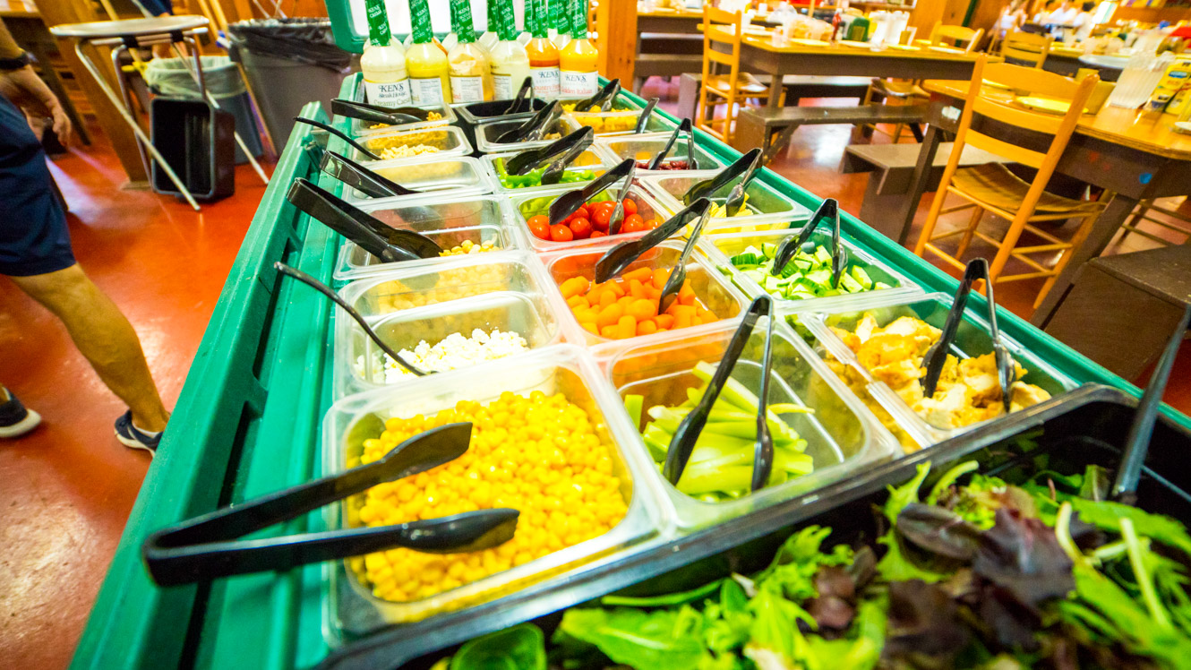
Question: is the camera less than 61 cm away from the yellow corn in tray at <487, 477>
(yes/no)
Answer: yes

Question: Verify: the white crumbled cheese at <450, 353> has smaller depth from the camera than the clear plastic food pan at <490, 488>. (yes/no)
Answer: no

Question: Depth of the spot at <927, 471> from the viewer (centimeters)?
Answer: It's 30.2 cm away.

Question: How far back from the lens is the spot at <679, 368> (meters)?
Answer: 0.479 m.

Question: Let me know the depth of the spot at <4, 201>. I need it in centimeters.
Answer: Maybe 66.2 cm.

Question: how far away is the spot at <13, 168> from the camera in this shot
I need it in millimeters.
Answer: Maybe 666 mm.

